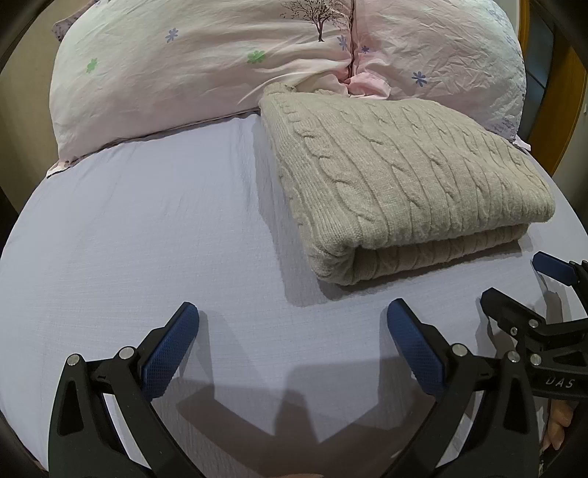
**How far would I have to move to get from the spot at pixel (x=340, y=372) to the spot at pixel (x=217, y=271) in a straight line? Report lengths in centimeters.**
approx. 8.4 cm

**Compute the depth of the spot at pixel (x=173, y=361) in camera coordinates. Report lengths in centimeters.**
approx. 7.5 cm

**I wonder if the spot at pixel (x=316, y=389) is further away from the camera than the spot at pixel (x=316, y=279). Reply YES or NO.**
NO

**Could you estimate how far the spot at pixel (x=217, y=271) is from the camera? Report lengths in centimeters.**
approx. 12.2 cm

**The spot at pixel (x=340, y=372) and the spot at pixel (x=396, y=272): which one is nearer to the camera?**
the spot at pixel (x=340, y=372)

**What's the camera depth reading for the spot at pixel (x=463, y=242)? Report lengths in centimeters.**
approx. 11.6 cm

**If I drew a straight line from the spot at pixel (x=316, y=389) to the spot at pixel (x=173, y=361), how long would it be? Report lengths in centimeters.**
approx. 6.3 cm

